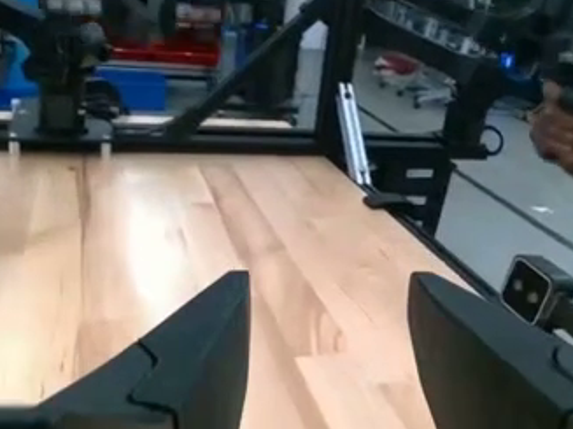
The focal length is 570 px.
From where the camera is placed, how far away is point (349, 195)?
699 mm

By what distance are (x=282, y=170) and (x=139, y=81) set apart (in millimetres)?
3137

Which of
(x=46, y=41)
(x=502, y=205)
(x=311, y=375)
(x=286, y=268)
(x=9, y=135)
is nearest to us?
(x=311, y=375)

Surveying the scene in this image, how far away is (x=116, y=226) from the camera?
54.7 centimetres

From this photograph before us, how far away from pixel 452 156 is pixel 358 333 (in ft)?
1.785

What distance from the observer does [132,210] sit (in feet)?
1.919

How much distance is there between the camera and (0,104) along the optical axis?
7.378 ft

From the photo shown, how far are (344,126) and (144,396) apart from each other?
739 millimetres

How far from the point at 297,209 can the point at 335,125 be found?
0.214 m

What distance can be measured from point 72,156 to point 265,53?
0.292 m

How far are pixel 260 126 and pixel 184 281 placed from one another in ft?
1.446

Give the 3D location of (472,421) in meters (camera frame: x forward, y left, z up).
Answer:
(0.080, -0.026, -0.029)

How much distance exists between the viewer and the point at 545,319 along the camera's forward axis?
17.15 inches

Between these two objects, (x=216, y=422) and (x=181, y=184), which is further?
(x=181, y=184)

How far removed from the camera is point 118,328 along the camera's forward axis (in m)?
0.403

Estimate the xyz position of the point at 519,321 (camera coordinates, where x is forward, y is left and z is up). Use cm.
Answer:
(8.2, -3.4, -1.5)

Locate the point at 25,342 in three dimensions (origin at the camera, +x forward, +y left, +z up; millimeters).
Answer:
(377, 174, -85)

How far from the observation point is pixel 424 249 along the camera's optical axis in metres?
0.585

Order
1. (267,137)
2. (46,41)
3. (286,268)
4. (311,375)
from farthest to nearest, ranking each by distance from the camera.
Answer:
(267,137) → (46,41) → (286,268) → (311,375)

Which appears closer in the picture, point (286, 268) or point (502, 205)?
point (286, 268)

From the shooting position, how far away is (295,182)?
71.5 centimetres

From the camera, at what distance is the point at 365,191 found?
2.358 feet
